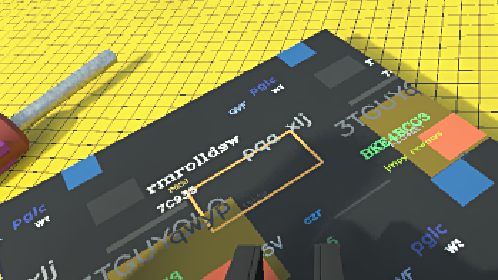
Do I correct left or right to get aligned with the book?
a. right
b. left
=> a
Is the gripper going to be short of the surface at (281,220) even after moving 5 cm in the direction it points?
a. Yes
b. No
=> b
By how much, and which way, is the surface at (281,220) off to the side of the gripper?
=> 0.5 cm left
